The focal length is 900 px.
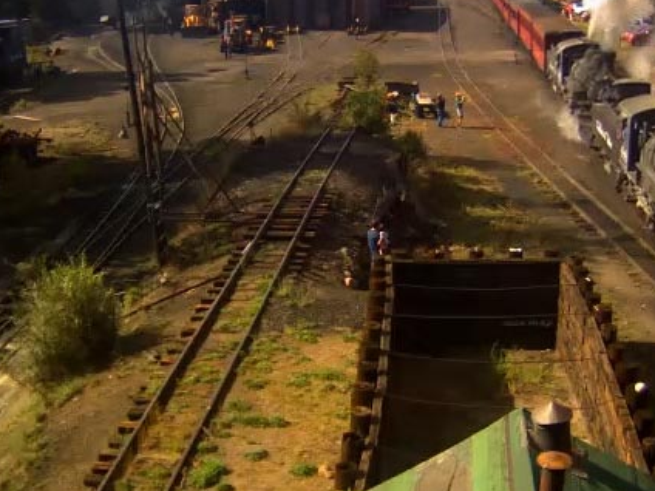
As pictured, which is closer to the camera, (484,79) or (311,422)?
(311,422)

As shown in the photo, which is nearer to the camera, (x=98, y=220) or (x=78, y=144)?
(x=98, y=220)

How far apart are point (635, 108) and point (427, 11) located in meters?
50.8

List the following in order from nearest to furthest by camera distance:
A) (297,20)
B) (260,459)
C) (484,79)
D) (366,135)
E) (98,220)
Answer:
1. (260,459)
2. (98,220)
3. (366,135)
4. (484,79)
5. (297,20)

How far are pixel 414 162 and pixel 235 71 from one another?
69.0ft

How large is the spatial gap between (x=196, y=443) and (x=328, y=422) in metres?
1.70

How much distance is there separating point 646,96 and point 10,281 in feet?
51.0

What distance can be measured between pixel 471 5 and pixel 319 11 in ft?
61.5

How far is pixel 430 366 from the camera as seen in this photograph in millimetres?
14325

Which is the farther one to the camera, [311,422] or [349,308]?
[349,308]

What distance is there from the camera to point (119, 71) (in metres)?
47.0

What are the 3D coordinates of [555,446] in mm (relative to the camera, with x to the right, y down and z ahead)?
(1082, 957, 4267)

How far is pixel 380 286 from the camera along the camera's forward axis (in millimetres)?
13917

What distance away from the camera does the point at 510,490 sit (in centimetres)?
435

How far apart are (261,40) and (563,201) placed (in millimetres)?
34246

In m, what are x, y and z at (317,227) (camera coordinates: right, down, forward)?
(-0.21, -0.38, 19.07)

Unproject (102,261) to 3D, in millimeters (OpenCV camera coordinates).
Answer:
(-4674, 336, 18944)

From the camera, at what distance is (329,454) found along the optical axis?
10.8 meters

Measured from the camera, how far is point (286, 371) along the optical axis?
13.1 meters

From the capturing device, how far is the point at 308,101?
3537 cm

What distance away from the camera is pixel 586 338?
40.9ft

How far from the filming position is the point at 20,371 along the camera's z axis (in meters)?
14.7

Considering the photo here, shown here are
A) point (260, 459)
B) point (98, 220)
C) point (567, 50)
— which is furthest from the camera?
point (567, 50)
